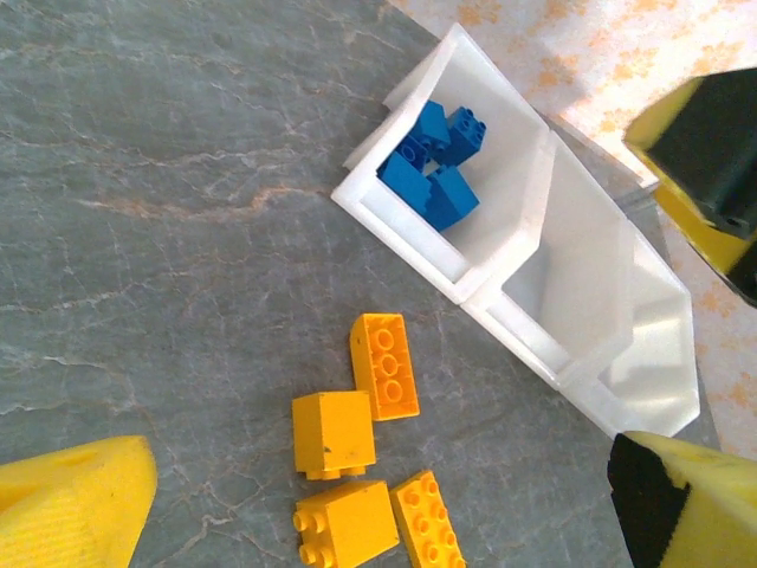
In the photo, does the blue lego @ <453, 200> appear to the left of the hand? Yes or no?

no

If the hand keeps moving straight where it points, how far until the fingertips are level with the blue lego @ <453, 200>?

About 11.2 inches along the axis.

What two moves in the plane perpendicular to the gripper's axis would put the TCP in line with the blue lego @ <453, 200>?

To line the gripper up with the blue lego @ <453, 200> in its own frame, it should move 2.2 inches to the right and 1.0 inches down.

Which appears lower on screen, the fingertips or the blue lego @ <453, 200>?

The fingertips are lower in the picture.

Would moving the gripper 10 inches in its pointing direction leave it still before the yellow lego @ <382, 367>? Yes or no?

no

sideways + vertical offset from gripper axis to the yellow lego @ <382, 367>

Go 0.1 inches to the right and 3.8 inches down.

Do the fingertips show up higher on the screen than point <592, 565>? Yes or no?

Yes.

